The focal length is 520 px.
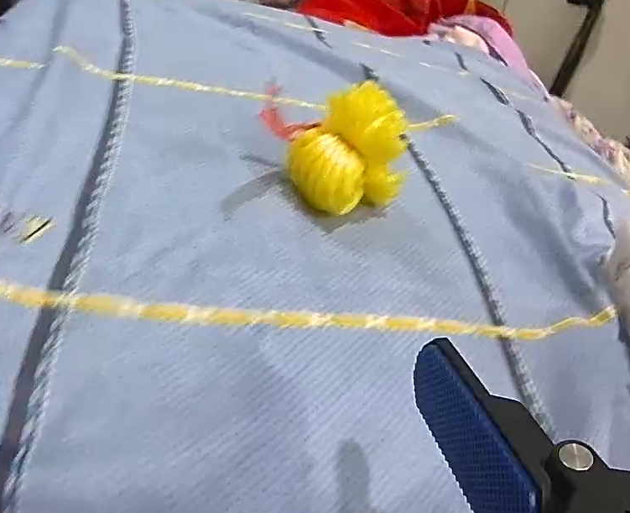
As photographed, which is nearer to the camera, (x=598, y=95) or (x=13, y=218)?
(x=13, y=218)

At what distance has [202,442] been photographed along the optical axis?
0.421 feet

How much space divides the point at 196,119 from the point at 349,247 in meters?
0.102

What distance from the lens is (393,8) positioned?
1.016 metres

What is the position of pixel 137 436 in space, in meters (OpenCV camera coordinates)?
(-0.044, 0.048, 0.123)

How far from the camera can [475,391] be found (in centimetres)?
9.8

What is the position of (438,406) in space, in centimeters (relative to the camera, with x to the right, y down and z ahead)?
(2.8, 3.4, 11.1)

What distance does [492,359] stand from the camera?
0.617 ft

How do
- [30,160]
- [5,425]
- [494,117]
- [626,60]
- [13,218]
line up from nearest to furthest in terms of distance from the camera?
[5,425] → [13,218] → [30,160] → [494,117] → [626,60]

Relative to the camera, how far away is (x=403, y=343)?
0.591ft

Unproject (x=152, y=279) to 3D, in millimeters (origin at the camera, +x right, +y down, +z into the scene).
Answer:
(-53, 8, 163)

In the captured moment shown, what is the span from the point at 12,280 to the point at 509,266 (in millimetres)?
210

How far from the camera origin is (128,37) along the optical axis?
0.292 metres

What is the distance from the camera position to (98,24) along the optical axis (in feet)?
0.962

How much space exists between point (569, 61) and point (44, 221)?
4.471 feet

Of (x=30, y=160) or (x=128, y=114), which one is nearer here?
(x=30, y=160)

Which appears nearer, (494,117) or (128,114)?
(128,114)

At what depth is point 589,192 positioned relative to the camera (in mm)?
335

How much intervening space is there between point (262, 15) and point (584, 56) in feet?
4.412

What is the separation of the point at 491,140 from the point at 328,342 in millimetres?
240

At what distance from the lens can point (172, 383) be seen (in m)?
0.138

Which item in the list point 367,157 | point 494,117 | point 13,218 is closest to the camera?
point 13,218

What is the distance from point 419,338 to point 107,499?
11.8cm
